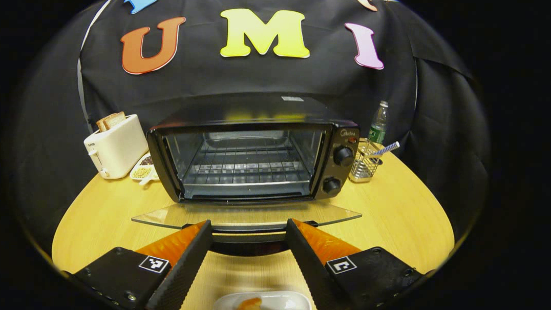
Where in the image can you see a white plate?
(285, 303)

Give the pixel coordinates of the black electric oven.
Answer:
[255, 150]

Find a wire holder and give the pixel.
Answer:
(365,162)

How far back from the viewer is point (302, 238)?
0.112m

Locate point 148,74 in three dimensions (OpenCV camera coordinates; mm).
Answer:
(-468, -363, 407)

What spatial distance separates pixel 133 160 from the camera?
355 mm

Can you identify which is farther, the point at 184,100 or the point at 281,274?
the point at 184,100

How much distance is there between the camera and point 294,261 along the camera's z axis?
198 millimetres

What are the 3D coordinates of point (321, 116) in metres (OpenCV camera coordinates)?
(0.073, -0.067, 0.241)

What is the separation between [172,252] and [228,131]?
0.557 feet

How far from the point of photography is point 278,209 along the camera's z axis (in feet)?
0.967

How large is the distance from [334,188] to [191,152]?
0.285 m

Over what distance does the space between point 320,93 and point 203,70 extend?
1.485ft

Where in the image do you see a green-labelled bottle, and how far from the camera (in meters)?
(377, 126), 0.426 meters

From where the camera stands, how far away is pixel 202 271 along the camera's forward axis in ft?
0.535

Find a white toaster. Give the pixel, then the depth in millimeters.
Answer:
[115,144], 275 millimeters

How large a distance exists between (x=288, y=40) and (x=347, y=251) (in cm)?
68.1

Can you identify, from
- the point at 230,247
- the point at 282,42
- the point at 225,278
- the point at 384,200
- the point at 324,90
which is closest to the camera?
the point at 230,247

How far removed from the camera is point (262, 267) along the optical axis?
0.185m

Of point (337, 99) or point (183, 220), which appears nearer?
point (183, 220)

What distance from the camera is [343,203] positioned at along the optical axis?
0.313m

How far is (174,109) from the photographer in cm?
50.9
